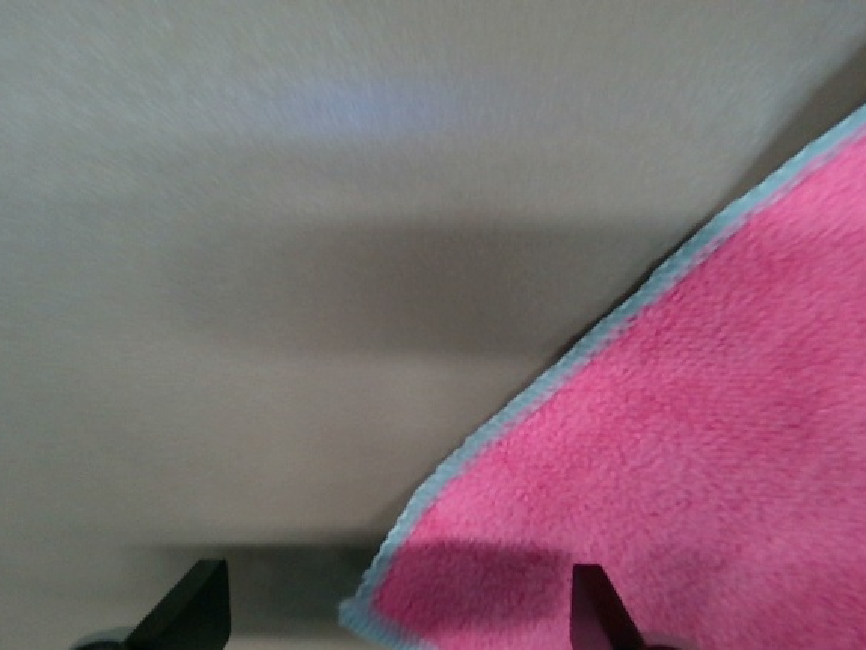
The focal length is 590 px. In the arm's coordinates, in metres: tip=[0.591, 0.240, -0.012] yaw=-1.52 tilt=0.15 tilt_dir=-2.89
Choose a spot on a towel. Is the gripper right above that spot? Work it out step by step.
Towel: pixel (720, 448)
Spot straight below the gripper: (405, 576)
Error right in the picture ≈ 0.078 m
Error up in the picture ≈ 0.043 m
Picture right, in the arm's axes = (cos(yaw), sin(yaw)) = (cos(-1.52), sin(-1.52)) = (0.051, -0.999)
Picture up, in the arm's axes = (-sin(yaw), cos(yaw)) = (0.999, 0.051)
Move = error right · picture right + error up · picture up = 0.078 · (0.051, -0.999) + 0.043 · (0.999, 0.051) = (0.047, -0.076) m
Target = tip + move = (0.591, 0.240) + (0.047, -0.076) = (0.638, 0.164) m
Distance to move = √(0.047² + (-0.076)²) = 0.089 m
Lined up (within 0.02 m)? 0.089 ≥ 0.02, so no
